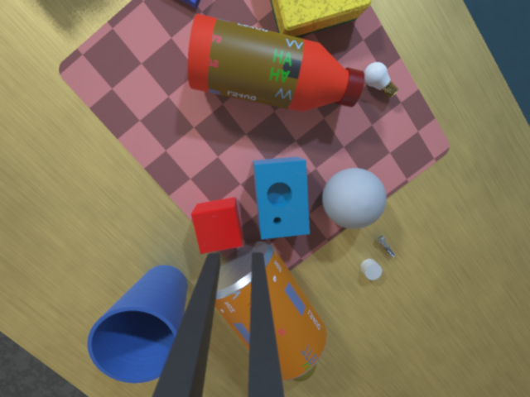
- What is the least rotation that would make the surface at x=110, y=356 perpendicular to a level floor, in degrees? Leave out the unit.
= 7
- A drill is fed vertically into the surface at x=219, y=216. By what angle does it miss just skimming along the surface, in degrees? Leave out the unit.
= 90
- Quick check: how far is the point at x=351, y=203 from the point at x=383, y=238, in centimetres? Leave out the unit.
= 8.8
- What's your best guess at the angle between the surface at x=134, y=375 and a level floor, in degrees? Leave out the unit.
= 81
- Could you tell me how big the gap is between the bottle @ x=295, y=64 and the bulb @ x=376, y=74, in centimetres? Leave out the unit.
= 1.3
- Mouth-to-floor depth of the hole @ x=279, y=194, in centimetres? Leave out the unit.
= 1.1
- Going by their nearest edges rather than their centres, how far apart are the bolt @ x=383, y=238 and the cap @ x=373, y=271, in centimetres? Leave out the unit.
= 1.6
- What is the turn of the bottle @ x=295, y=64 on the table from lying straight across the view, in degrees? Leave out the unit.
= 11
